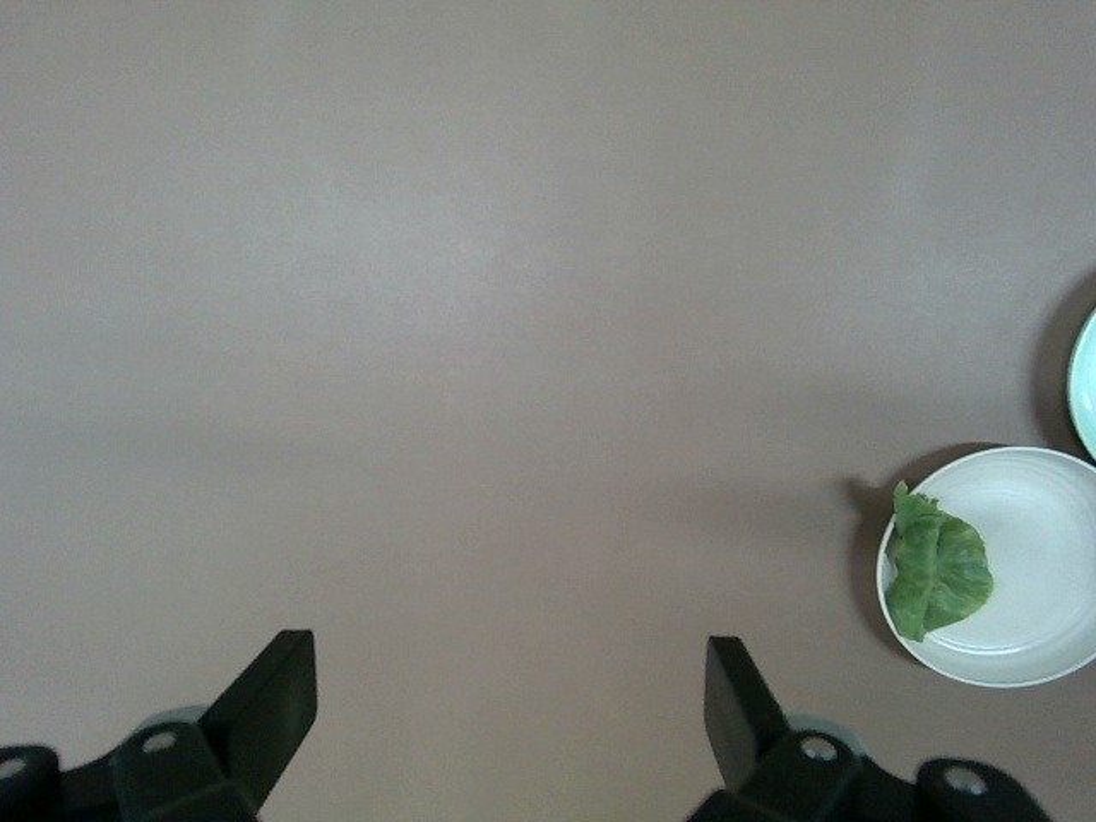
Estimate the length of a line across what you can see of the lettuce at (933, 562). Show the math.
Real span: about 7.5 cm
Endpoints: (893, 562), (987, 562)
Span in pixels = 987 - 893 = 94 px
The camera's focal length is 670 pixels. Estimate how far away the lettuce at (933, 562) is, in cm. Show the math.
Depth = focal length * real span / span in pixels = 670 * 7.5 / 94 = 53.5 cm
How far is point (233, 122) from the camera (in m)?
0.551
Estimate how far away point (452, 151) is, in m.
0.536
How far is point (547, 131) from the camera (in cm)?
52.6
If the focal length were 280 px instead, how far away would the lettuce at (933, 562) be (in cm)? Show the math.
Depth = focal length * real span / span in pixels = 280 * 7.5 / 94 = 22.3 cm
